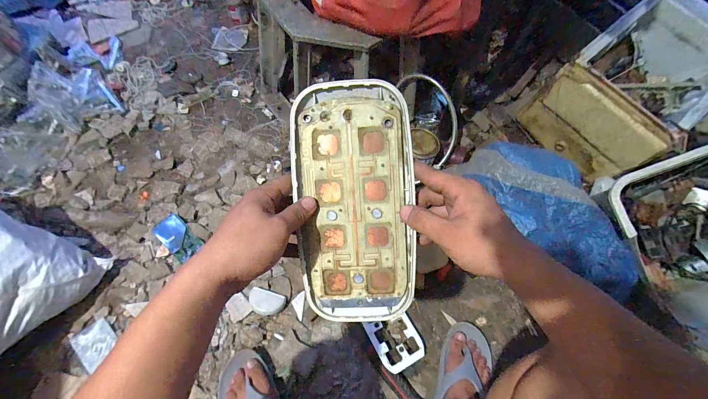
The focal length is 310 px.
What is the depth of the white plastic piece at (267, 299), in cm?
70.9
